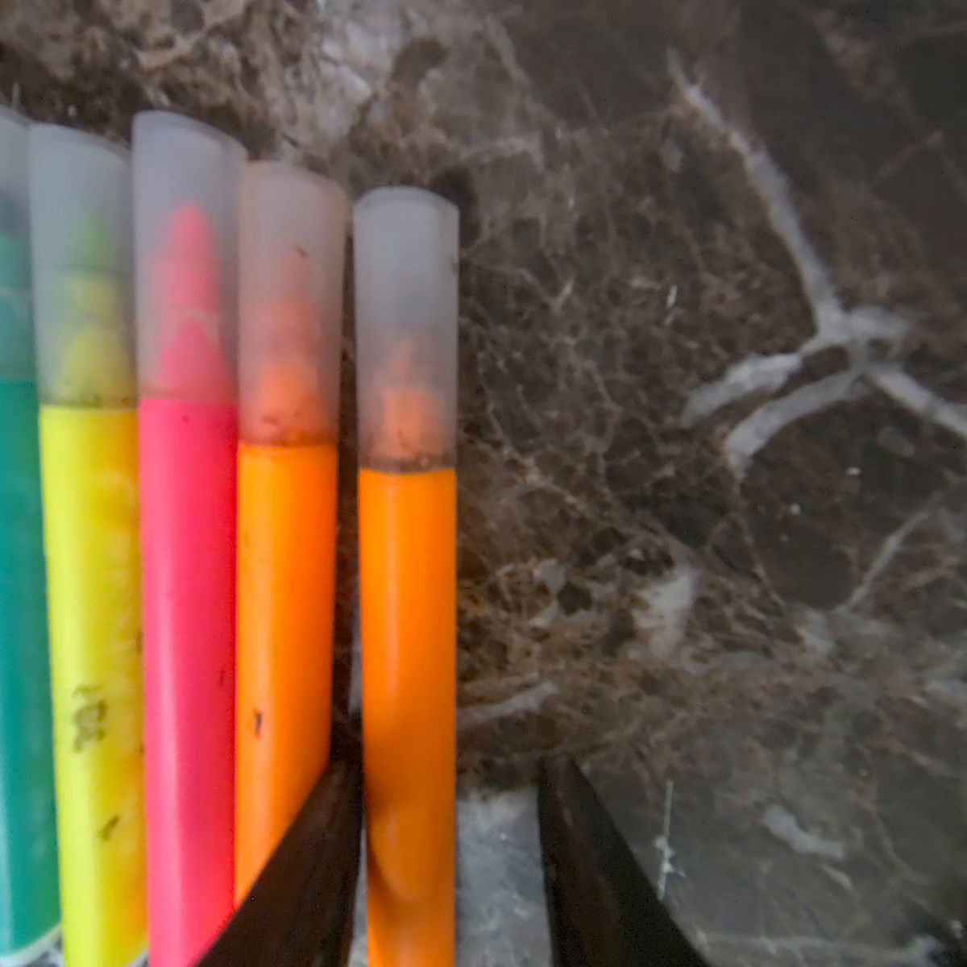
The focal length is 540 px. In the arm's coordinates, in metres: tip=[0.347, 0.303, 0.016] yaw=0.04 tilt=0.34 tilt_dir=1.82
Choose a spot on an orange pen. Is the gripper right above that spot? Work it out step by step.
Orange pen: pixel (292, 213)
Going straight down, the gripper lands at: (451, 790)
Offset right in the picture ≈ -0.022 m
Offset up in the picture ≈ 0.087 m
Picture right, in the arm's axes = (cos(yaw), sin(yaw)) = (cos(0.04), sin(0.04)) = (0.999, 0.040)
Picture up, in the arm's axes = (-sin(yaw), cos(yaw)) = (-0.040, 0.999)
Move = offset right · picture right + offset up · picture up = -0.022 · (0.999, 0.040) + 0.087 · (-0.040, 0.999) = (-0.025, 0.086) m
Target = tip + move = (0.347, 0.303) + (-0.025, 0.086) = (0.322, 0.389) m
Length of the move = √((-0.025)² + 0.086²) = 0.090 m
Lined up (within 0.02 m)? 0.090 ≥ 0.02, so no
